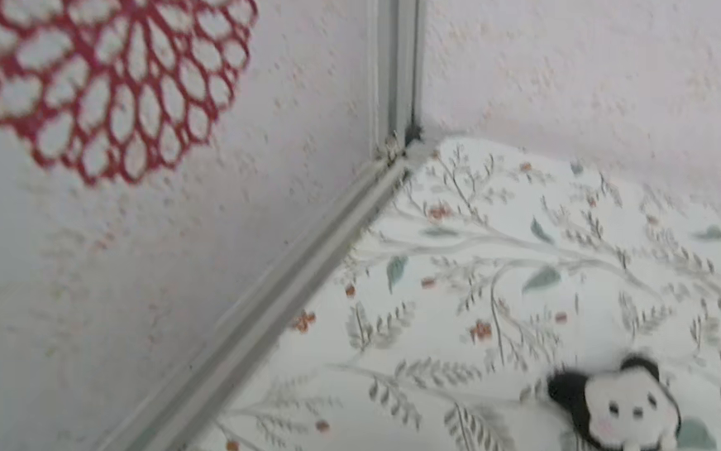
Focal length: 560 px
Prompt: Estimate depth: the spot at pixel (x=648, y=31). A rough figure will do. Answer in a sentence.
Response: The camera is 39 centimetres from the spot at pixel (x=648, y=31).

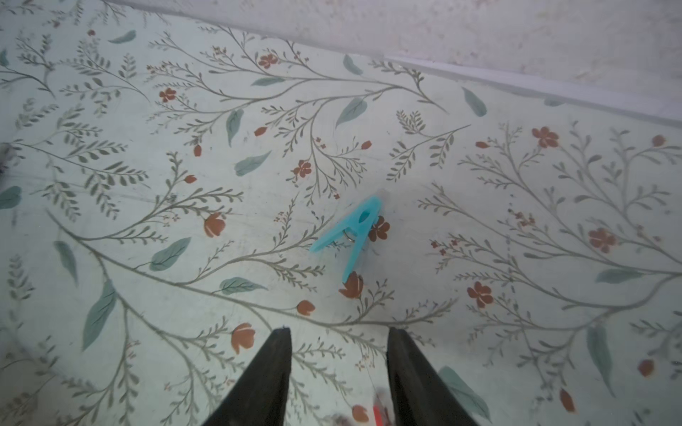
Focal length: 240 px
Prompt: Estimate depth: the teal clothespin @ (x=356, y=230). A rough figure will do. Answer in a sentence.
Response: The camera is 16 centimetres from the teal clothespin @ (x=356, y=230).

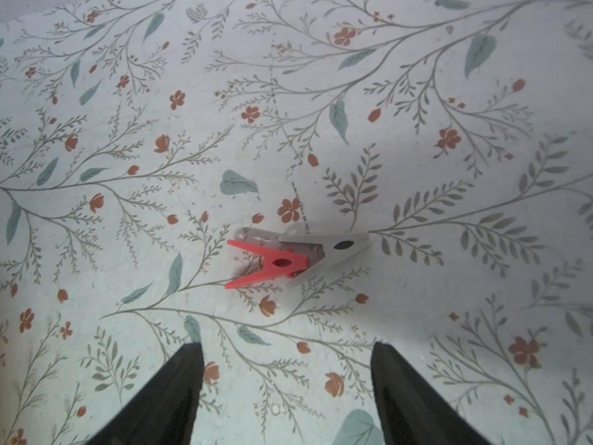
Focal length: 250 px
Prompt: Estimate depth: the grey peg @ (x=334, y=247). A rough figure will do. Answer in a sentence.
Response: The camera is 15 centimetres from the grey peg @ (x=334, y=247).

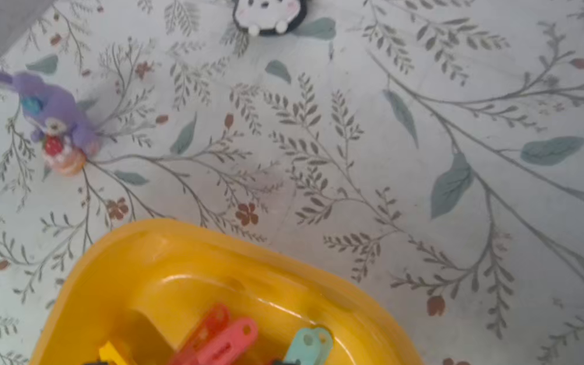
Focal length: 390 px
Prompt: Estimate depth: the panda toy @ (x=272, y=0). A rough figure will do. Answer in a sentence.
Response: The camera is 27 centimetres from the panda toy @ (x=272, y=0).

